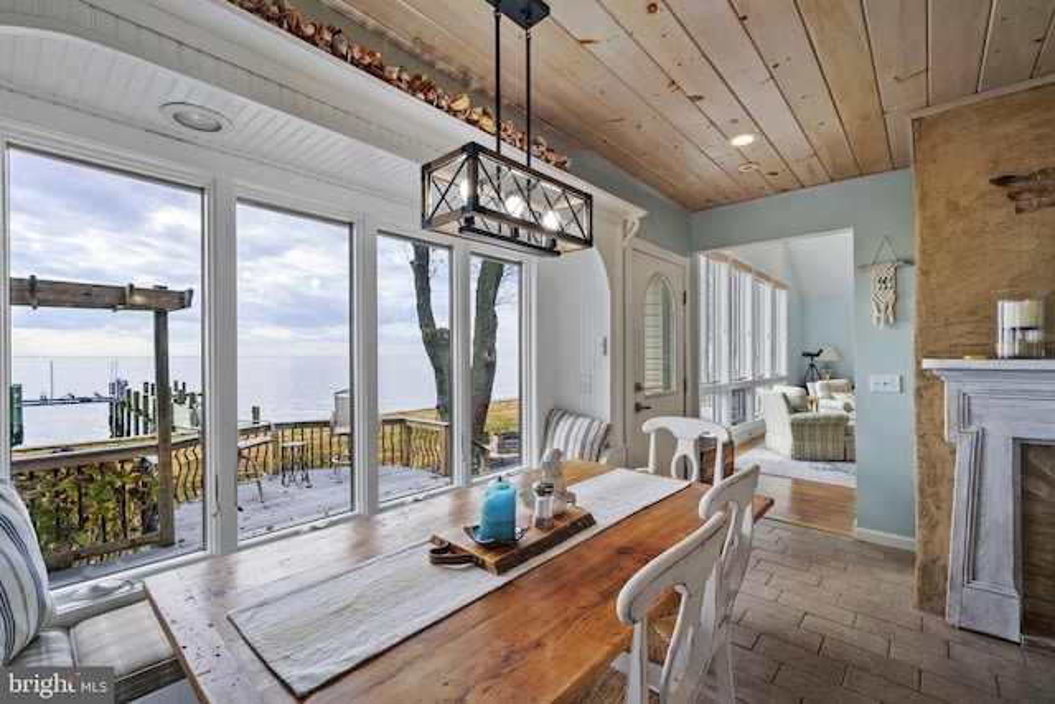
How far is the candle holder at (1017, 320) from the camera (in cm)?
208.4
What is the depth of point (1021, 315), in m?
2.08
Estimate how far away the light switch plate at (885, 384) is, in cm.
316.6
